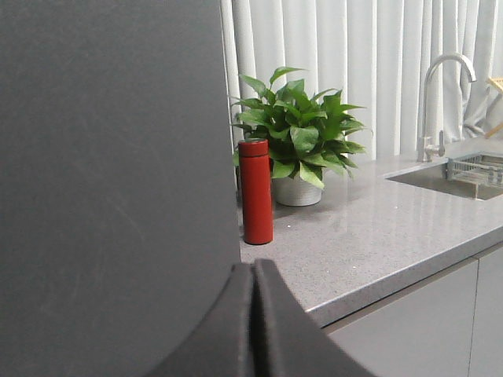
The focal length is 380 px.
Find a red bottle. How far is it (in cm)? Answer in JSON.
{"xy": [255, 192], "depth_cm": 79.3}
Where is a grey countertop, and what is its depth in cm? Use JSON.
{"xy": [378, 236], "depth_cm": 82.8}
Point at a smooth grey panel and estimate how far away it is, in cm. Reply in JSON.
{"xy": [110, 173], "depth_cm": 26.8}
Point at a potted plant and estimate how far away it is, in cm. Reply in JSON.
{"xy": [295, 149], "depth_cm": 89.9}
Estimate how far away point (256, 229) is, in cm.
81.5
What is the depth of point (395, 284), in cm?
68.6
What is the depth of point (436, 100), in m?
1.451
